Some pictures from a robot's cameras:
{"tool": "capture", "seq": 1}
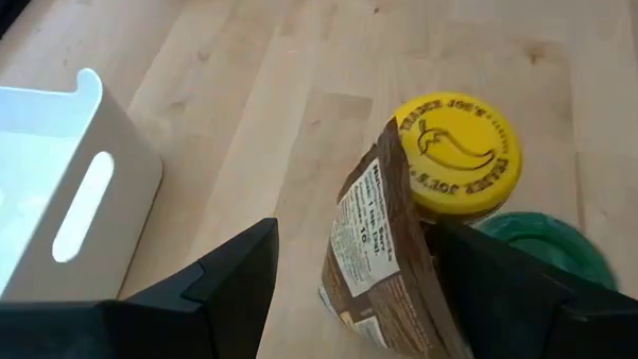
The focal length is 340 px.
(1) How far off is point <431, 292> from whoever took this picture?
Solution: 9.8 cm.
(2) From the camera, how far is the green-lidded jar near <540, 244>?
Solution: 10.2 cm.
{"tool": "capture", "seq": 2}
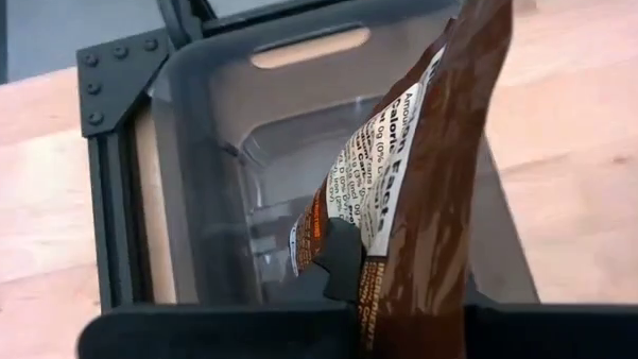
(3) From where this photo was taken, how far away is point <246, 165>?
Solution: 21.8 cm.
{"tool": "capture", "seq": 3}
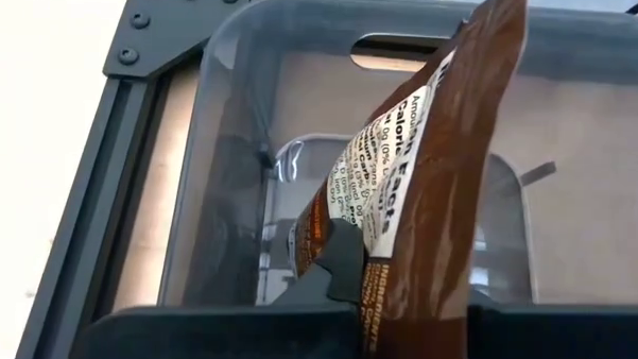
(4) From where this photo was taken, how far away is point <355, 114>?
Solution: 17.5 cm.
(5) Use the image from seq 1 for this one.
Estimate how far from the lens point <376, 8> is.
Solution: 29.4 cm.
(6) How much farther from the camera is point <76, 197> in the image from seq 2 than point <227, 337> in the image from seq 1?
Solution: 15.9 cm.
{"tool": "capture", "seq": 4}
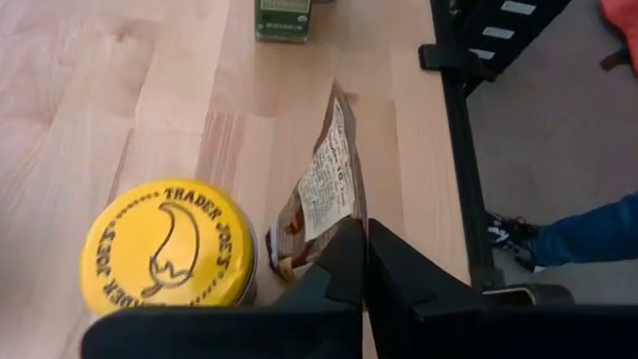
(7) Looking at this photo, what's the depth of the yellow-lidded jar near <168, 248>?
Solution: 9.9 cm.
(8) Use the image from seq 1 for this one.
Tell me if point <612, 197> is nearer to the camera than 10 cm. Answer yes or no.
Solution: No.
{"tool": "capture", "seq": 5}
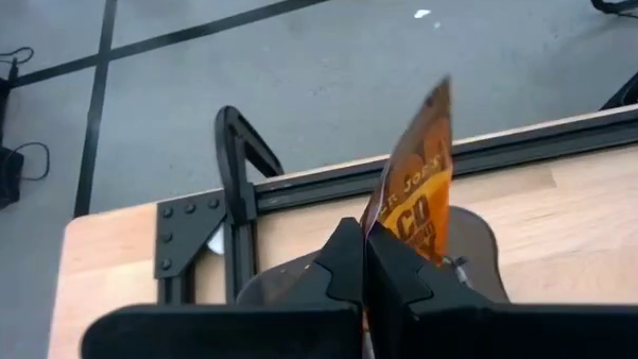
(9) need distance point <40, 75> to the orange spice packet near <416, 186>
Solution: 218.2 cm.
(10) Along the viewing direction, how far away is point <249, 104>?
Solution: 134.4 cm.
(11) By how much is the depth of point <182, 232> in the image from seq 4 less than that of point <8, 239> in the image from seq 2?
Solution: 12.3 cm.
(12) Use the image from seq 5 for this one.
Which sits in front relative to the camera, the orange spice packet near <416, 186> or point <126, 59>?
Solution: The orange spice packet near <416, 186>.
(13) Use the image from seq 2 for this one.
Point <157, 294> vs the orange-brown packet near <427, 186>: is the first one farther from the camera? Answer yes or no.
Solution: Yes.
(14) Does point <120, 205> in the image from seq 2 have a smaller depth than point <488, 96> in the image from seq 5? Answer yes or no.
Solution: Yes.
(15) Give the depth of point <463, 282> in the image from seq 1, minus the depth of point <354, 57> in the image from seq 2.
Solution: -13.5 cm.
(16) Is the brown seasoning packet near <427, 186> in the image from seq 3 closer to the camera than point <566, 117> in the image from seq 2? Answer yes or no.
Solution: Yes.
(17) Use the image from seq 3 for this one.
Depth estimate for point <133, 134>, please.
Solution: 15.4 cm.
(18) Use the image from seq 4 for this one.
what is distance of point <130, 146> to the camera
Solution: 22.4 cm.
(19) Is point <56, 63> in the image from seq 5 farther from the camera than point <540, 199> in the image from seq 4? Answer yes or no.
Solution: Yes.
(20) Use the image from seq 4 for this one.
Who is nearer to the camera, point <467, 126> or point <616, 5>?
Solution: Point <467, 126>.
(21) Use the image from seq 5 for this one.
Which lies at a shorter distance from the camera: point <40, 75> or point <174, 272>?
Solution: Point <174, 272>.
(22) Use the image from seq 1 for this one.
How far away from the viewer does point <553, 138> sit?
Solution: 23.0 cm.
